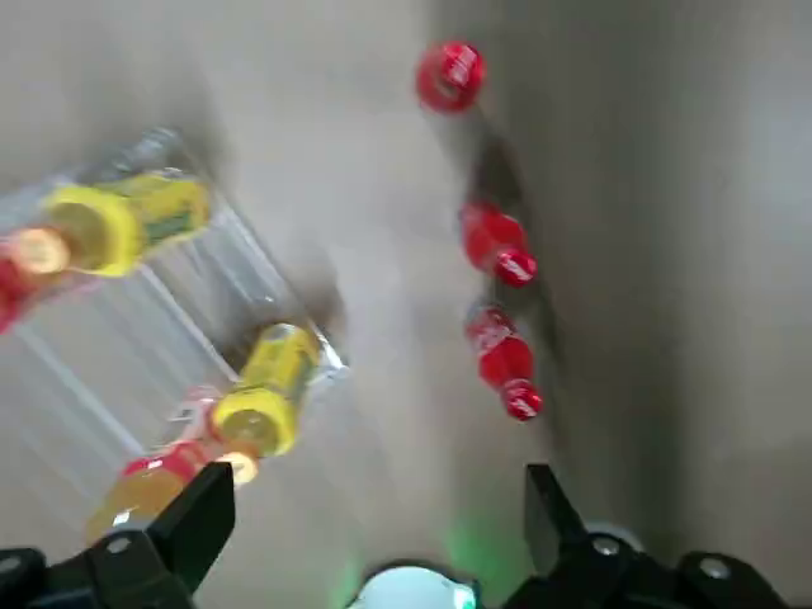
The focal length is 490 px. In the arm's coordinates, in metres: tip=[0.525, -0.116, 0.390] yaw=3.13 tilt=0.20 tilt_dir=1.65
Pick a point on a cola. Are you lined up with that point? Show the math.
Cola: pixel (499, 241)
Spot straight below the gripper: (399, 242)
Error right in the image ≈ 0.077 m
Error up in the image ≈ 0.029 m
Image right, in the arm's axes = (cos(yaw), sin(yaw)) = (cos(3.13), sin(3.13)) = (-1.000, 0.012)
Image up, in the arm's axes = (-sin(yaw), cos(yaw)) = (-0.012, -1.000)
Move = error right × image right + error up × image up = 0.077 × (-1.000, 0.012) + 0.029 × (-0.012, -1.000) = (-0.077, -0.028) m
New position = tip + move = (0.525, -0.116) + (-0.077, -0.028) = (0.448, -0.144) m
Distance to move = √((-0.077)² + (-0.028)²) = 0.082 m
Lined up (within 0.02 m)? 0.082 ≥ 0.02, so no
